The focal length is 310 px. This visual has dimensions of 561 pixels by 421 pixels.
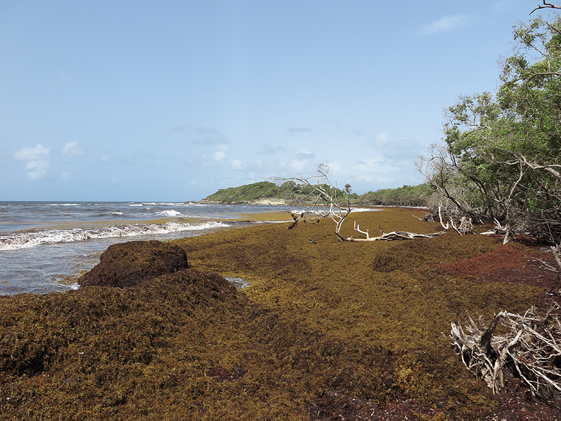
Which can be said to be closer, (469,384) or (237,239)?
(469,384)

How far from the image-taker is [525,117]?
38.2 feet

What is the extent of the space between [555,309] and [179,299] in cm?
574

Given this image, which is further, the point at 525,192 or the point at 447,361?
the point at 525,192

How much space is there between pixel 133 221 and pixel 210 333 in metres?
23.3

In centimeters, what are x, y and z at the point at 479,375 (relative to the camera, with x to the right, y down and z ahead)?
(216, 178, 334)

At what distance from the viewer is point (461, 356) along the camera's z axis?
3583 millimetres

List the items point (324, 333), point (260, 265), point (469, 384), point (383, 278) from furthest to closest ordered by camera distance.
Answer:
1. point (260, 265)
2. point (383, 278)
3. point (324, 333)
4. point (469, 384)

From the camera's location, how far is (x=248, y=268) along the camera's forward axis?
925 centimetres

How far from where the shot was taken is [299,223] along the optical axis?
21.3m

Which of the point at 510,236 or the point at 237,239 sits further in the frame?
the point at 237,239

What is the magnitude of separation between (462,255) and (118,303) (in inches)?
349

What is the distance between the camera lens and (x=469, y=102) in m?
17.8

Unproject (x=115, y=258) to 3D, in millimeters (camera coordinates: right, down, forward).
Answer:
(-4006, 1165, 7509)

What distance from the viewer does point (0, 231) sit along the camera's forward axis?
53.0ft

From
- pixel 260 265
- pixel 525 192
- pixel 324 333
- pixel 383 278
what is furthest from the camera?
pixel 525 192

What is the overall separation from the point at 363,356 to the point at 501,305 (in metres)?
3.24

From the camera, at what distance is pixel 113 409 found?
2.73 metres

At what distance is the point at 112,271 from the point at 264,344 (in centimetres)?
477

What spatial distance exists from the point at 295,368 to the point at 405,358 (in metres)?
1.27

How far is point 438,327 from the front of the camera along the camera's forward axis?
181 inches

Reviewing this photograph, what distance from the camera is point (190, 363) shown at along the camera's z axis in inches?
137

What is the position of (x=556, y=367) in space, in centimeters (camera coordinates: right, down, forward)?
(299, 169, 334)
